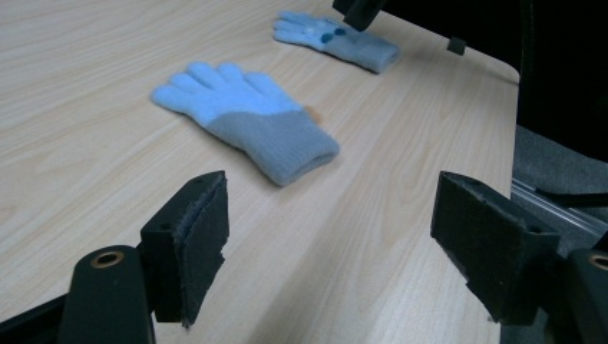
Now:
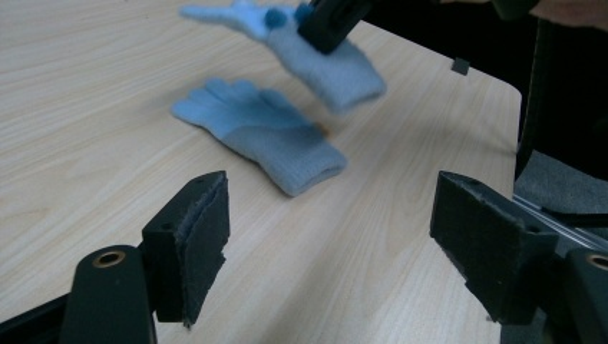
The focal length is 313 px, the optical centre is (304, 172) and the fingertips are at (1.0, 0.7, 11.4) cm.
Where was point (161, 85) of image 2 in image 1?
[140, 70]
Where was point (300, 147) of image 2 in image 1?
[289, 134]
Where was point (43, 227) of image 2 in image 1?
[11, 226]
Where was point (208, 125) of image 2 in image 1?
[192, 112]
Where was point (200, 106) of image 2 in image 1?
[182, 92]
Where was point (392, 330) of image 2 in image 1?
[388, 324]
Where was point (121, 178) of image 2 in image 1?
[97, 171]
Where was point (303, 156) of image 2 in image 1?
[293, 144]
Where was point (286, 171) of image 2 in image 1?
[275, 159]
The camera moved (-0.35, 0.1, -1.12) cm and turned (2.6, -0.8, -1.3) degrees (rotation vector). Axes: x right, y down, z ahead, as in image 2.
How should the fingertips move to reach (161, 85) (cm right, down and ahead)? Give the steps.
In image 1: (140, 70)
Lens distortion: small, but the shift is too small to rely on once the turn is undone
Depth ~ 25.6 cm
Right of the camera = (x - centre x) * depth / focal length = (161 - 304) * 25.6 / 313 = -11.7 cm
Down from the camera = (y - centre y) * depth / focal length = (85 - 172) * 25.6 / 313 = -7.1 cm
From the fingertips = (right, down, depth) - fingertips = (-11.7, -7.1, 25.6) - (1.0, 0.7, 11.4) = (-12.7, -7.8, 14.2) cm
Between the fingers? no
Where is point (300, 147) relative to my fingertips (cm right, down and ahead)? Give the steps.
In image 1: (289, 134)
Lens distortion: small
With the camera's turn undone = (289, 134) rotated by (-2.6, 0.8, 1.3) degrees = (294, 148)
Parallax in x = 294 - 300 = -6 px, too small to triangulate
Depth ~ 21.2 cm
Right of the camera = (x - centre x) * depth / focal length = (300 - 304) * 21.2 / 313 = -0.3 cm
Down from the camera = (y - centre y) * depth / focal length = (147 - 172) * 21.2 / 313 = -1.7 cm
From the fingertips = (right, down, depth) - fingertips = (-0.3, -1.7, 21.2) - (1.0, 0.7, 11.4) = (-1.3, -2.4, 9.8) cm
Between the fingers? no
